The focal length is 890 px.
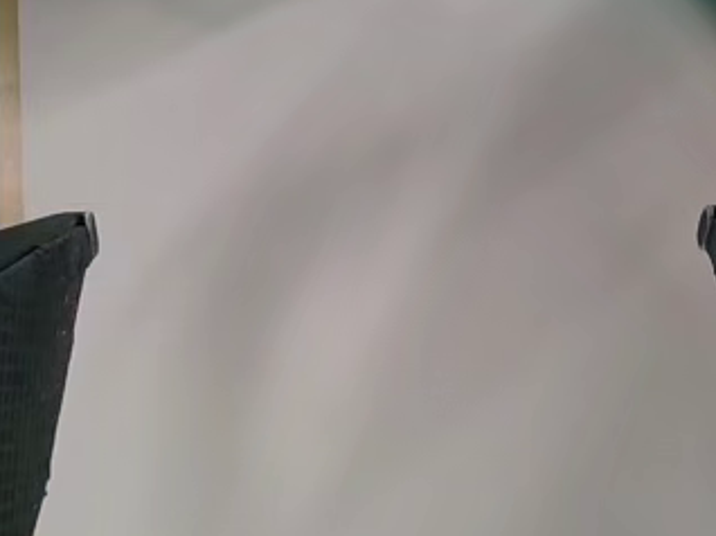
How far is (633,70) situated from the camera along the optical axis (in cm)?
22.6

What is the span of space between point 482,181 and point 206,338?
73mm

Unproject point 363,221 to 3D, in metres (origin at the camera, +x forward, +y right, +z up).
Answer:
(0.200, 0.001, 0.011)

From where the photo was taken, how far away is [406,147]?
8.37 inches

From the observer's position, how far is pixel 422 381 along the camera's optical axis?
17.6 cm

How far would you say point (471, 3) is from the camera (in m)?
0.244

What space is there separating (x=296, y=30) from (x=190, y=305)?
9.1 cm

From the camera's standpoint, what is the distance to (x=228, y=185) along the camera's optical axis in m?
0.206

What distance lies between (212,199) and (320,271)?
0.107ft

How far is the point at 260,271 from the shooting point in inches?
7.55

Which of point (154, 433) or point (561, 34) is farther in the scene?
point (561, 34)

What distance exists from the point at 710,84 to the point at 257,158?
116 millimetres

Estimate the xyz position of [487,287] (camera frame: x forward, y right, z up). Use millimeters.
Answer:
(189, 27, -4)

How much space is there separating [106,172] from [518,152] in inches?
3.84

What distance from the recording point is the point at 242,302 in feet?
0.614

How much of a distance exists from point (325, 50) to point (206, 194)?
2.24 inches

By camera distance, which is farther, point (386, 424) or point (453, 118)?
point (453, 118)

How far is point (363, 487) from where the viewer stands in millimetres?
164

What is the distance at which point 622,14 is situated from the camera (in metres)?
0.240

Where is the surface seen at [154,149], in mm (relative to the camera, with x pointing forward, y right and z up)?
(213, -49, 29)
